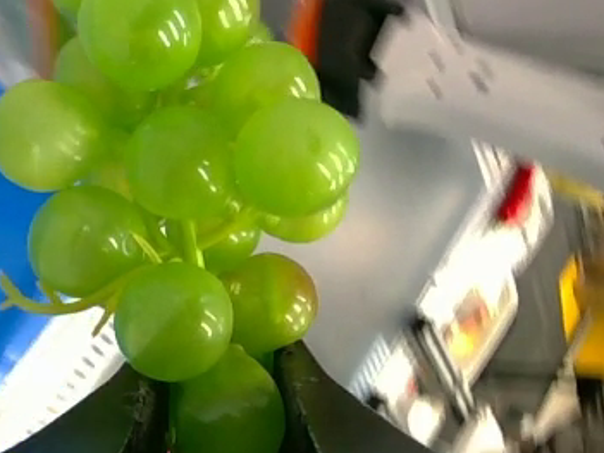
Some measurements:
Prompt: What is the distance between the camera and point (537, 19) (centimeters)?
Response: It's about 77.9cm away.

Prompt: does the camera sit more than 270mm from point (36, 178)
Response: No

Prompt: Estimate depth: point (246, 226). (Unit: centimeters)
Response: 12.3cm.

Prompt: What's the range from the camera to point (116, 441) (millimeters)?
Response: Roughly 79mm from the viewpoint.

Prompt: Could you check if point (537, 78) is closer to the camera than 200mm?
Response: No

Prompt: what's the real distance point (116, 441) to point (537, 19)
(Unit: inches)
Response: I get 31.4in.

